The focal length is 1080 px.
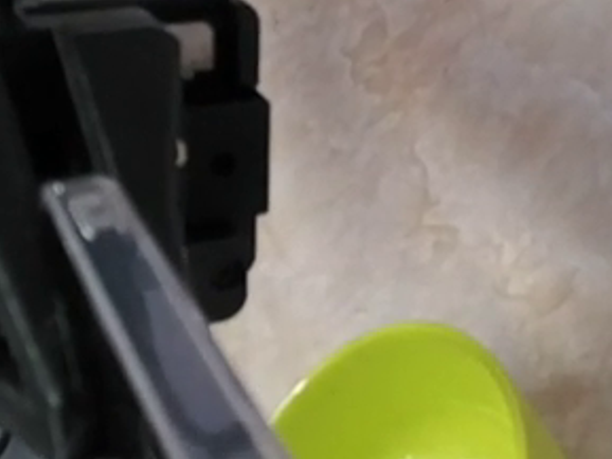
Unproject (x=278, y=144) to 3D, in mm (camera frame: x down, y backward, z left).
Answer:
(-41, -519, 13)

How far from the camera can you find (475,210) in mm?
385

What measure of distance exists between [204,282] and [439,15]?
0.274m

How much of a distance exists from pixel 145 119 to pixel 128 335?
0.216 feet

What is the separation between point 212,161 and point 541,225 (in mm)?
166

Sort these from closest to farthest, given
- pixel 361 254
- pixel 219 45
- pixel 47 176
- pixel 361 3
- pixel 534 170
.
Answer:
pixel 47 176 < pixel 219 45 < pixel 534 170 < pixel 361 254 < pixel 361 3

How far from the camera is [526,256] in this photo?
354 mm

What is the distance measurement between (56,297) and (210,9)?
0.091 metres

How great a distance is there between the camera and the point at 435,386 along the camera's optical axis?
1.026 feet

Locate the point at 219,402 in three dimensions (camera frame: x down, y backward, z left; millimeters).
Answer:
(17, -105, 9)

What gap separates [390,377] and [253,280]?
169 millimetres

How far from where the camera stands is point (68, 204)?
144mm

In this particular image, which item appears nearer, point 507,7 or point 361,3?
point 507,7

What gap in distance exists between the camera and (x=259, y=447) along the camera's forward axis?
9.8 cm

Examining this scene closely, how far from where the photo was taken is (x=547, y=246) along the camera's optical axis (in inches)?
13.72

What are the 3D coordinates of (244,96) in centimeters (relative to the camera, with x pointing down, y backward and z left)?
(-2.7, -22.0, 1.3)

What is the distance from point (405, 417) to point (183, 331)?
21.9 centimetres

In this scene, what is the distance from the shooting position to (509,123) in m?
0.393

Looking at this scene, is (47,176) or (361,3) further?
(361,3)

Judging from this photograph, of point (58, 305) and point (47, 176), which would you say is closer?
point (58, 305)

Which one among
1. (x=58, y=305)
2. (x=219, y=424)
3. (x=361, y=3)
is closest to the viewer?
(x=219, y=424)

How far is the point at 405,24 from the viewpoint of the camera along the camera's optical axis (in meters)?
0.485

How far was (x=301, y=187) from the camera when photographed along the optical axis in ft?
1.586
